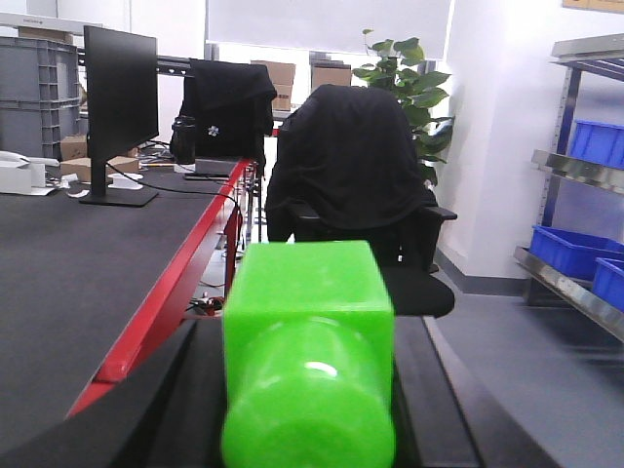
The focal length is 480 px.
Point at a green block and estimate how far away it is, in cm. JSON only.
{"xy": [308, 292], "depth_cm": 8.8}
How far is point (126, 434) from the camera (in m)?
0.071
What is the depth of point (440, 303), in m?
1.596
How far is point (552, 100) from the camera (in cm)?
276.0
